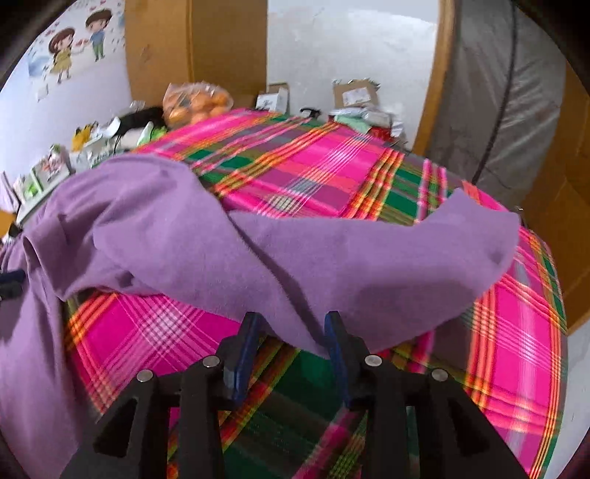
Which is the far one, the purple sleeve at (332, 258) or the plaid cloth at (313, 165)?
Answer: the plaid cloth
Which is the far one, the spot at pixel (349, 390) or the spot at pixel (171, 202)?
Answer: the spot at pixel (171, 202)
Which is the far one, the spot at pixel (447, 167) or the spot at pixel (273, 256)?
Answer: the spot at pixel (447, 167)
Which is the far one, the spot at pixel (362, 341) or the spot at pixel (404, 105)?
Answer: the spot at pixel (404, 105)
